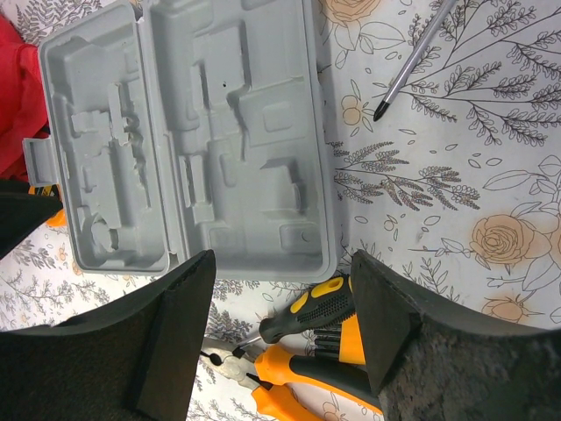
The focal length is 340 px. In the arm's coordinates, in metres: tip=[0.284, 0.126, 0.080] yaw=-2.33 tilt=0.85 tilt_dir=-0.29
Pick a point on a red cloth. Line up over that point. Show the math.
Red cloth: at (22, 100)
Spot straight below the gripper: (332, 232)
Error right in the picture ≈ -0.312 m
Error up in the picture ≈ 0.102 m
Picture right, in the arm's axes = (cos(yaw), sin(yaw)) = (cos(-2.33), sin(-2.33)) = (-0.688, -0.725)
Picture up, in the arm's axes = (-sin(yaw), cos(yaw)) = (0.725, -0.688)
Move = error right · picture right + error up · picture up = -0.312 · (-0.688, -0.725) + 0.102 · (0.725, -0.688) = (0.289, 0.156) m
New position = tip + move = (0.284, 0.126) + (0.289, 0.156) = (0.573, 0.282) m
Distance to move = √(0.289² + 0.156²) = 0.328 m
Lined up before moving (within 0.02 m)? 0.328 ≥ 0.02, so no
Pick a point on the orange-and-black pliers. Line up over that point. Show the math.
Orange-and-black pliers: at (266, 372)
Spot straight below the gripper: (332, 232)
Error right in the picture ≈ -0.041 m
Error up in the picture ≈ -0.099 m
Picture right, in the arm's axes = (cos(yaw), sin(yaw)) = (cos(-2.33), sin(-2.33)) = (-0.688, -0.725)
Picture up, in the arm's axes = (-sin(yaw), cos(yaw)) = (0.725, -0.688)
Move = error right · picture right + error up · picture up = -0.041 · (-0.688, -0.725) + (-0.099) · (0.725, -0.688) = (-0.044, 0.098) m
New position = tip + move = (0.284, 0.126) + (-0.044, 0.098) = (0.240, 0.224) m
Distance to move = √((-0.044)² + 0.098²) = 0.107 m
Lined up before moving (within 0.02 m)? 0.107 ≥ 0.02, so no
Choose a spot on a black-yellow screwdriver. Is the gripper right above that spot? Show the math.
Black-yellow screwdriver: at (324, 306)
Spot straight below the gripper: (332, 232)
Error right in the picture ≈ 0.002 m
Error up in the picture ≈ -0.041 m
Picture right, in the arm's axes = (cos(yaw), sin(yaw)) = (cos(-2.33), sin(-2.33)) = (-0.688, -0.725)
Picture up, in the arm's axes = (-sin(yaw), cos(yaw)) = (0.725, -0.688)
Move = error right · picture right + error up · picture up = 0.002 · (-0.688, -0.725) + (-0.041) · (0.725, -0.688) = (-0.031, 0.027) m
New position = tip + move = (0.284, 0.126) + (-0.031, 0.027) = (0.253, 0.153) m
Distance to move = √((-0.031)² + 0.027²) = 0.041 m
Lined up (within 0.02 m)? 0.041 ≥ 0.02, so no
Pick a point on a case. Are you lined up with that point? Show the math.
Case: at (184, 149)
Spot straight below the gripper: (332, 232)
Error right in the picture ≈ -0.112 m
Error up in the picture ≈ 0.051 m
Picture right, in the arm's axes = (cos(yaw), sin(yaw)) = (cos(-2.33), sin(-2.33)) = (-0.688, -0.725)
Picture up, in the arm's axes = (-sin(yaw), cos(yaw)) = (0.725, -0.688)
Move = error right · picture right + error up · picture up = -0.112 · (-0.688, -0.725) + 0.051 · (0.725, -0.688) = (0.114, 0.046) m
New position = tip + move = (0.284, 0.126) + (0.114, 0.046) = (0.398, 0.172) m
Distance to move = √(0.114² + 0.046²) = 0.123 m
Lined up (within 0.02 m)? 0.123 ≥ 0.02, so no
